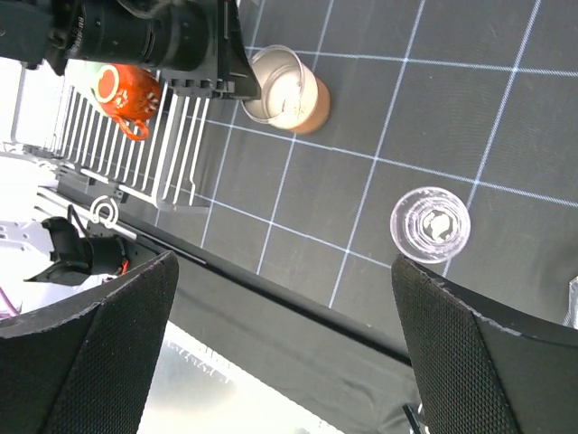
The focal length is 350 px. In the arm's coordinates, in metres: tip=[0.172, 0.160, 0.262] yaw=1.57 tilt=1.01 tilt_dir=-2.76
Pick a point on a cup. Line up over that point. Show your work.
Cup: pixel (293, 103)
Going straight down, the gripper lands at: (396, 244)
Offset right in the image ≈ -0.101 m
Offset up in the image ≈ 0.141 m
Image right, in the arm's axes = (cos(yaw), sin(yaw)) = (cos(1.57), sin(1.57)) = (0.001, 1.000)
Image up, in the arm's axes = (-sin(yaw), cos(yaw)) = (-1.000, 0.001)
Move = offset right × image right + offset up × image up = -0.101 × (0.001, 1.000) + 0.141 × (-1.000, 0.001) = (-0.141, -0.101) m
Goal = tip + move = (0.172, 0.160) + (-0.141, -0.101) = (0.031, 0.059) m
Distance to move = √((-0.141)² + (-0.101)²) = 0.173 m
Lined up already (within 0.02 m)? 0.173 ≥ 0.02, so no
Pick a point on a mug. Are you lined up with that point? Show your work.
Mug: pixel (127, 92)
Going straight down, the gripper lands at: (396, 244)
Offset right in the image ≈ -0.341 m
Offset up in the image ≈ 0.190 m
Image right, in the arm's axes = (cos(yaw), sin(yaw)) = (cos(1.57), sin(1.57)) = (0.001, 1.000)
Image up, in the arm's axes = (-sin(yaw), cos(yaw)) = (-1.000, 0.001)
Move = offset right × image right + offset up × image up = -0.341 × (0.001, 1.000) + 0.190 × (-1.000, 0.001) = (-0.190, -0.341) m
Goal = tip + move = (0.172, 0.160) + (-0.190, -0.341) = (-0.018, -0.181) m
Distance to move = √((-0.190)² + (-0.341)²) = 0.390 m
Lined up (within 0.02 m)? 0.390 ≥ 0.02, so no
